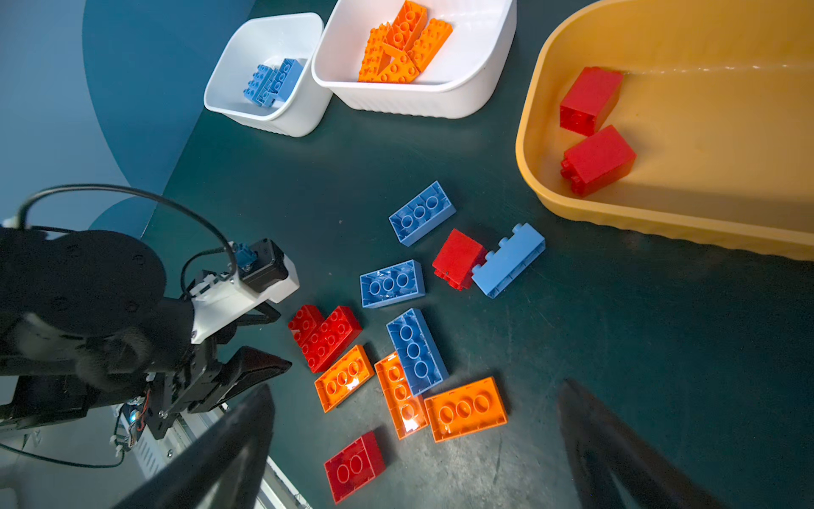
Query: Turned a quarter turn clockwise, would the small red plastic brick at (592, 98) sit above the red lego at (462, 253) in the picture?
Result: no
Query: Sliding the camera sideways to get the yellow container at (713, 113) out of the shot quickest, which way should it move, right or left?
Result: left
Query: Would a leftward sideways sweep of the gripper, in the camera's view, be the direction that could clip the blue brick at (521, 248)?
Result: no
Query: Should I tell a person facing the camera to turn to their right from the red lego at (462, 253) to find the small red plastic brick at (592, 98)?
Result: no
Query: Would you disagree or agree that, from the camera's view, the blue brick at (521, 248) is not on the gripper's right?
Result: disagree
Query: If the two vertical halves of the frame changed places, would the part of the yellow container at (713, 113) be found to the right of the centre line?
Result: no
